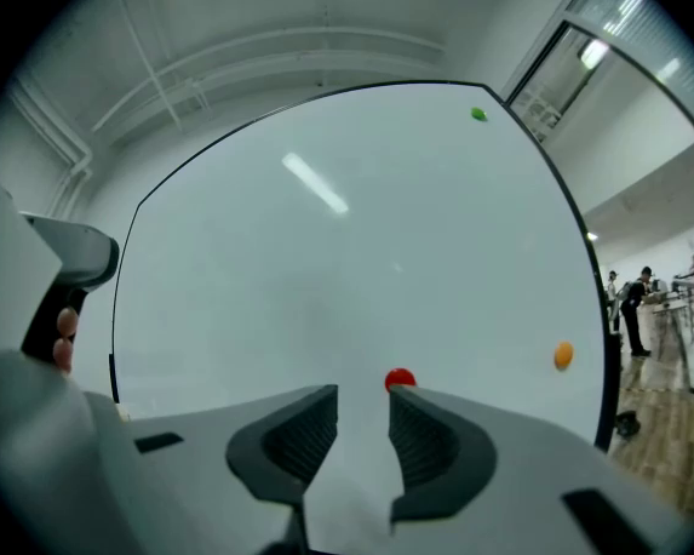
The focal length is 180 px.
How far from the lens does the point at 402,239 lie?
0.20 meters

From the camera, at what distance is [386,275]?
0.19 metres

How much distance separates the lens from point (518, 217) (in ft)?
0.55

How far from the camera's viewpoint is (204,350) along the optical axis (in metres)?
0.22

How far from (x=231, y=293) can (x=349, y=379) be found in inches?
7.56

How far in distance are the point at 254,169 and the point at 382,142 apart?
0.22 m

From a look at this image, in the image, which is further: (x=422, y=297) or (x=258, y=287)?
(x=258, y=287)

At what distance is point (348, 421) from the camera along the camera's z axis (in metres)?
0.16

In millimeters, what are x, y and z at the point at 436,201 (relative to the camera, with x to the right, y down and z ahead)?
(106, -93, 198)

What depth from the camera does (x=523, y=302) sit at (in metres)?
0.14

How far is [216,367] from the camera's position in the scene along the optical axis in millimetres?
213

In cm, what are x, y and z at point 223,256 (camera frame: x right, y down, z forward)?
(-18.9, -3.5, 25.6)

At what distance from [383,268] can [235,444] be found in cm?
18.1

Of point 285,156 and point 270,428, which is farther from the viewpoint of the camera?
point 285,156

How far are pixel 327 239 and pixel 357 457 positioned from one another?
25.3 cm

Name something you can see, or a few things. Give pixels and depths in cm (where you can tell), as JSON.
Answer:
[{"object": "green magnet", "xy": [479, 114]}, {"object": "small red magnet", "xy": [399, 378], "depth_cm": 16.1}, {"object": "orange magnet", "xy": [562, 356]}, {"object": "person", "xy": [631, 307]}]

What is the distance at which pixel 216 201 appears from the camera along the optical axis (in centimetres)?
30.0

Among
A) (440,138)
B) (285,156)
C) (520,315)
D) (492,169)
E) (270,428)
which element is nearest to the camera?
(270,428)
